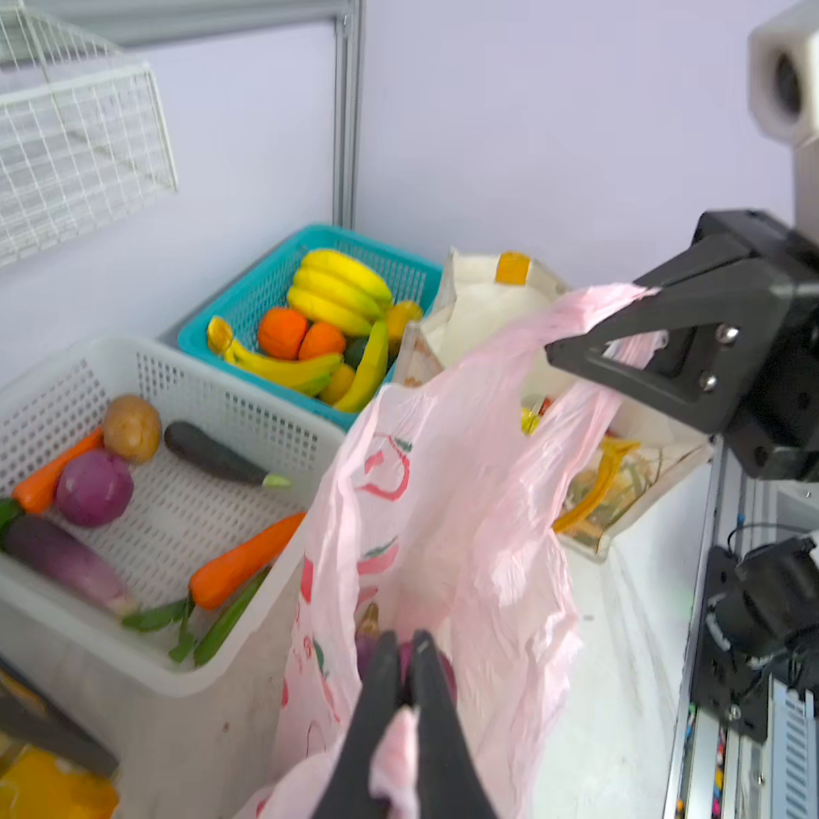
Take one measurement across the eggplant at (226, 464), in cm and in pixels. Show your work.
Physical size ~ 13.3 cm
Endpoints: (166, 429), (266, 487)
Apparent size = sqrt((266 - 166)**2 + (487 - 429)**2) = 116 px
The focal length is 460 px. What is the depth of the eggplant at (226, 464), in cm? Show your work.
Distance = focal length * physical size / apparent size = 460 * 13.3 / 116 = 52.7 cm
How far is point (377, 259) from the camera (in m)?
0.765
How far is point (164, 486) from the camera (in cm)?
53.5
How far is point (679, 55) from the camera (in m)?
0.516
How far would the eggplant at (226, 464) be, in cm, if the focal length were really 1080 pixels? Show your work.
Distance = focal length * physical size / apparent size = 1080 * 13.3 / 116 = 123.8 cm
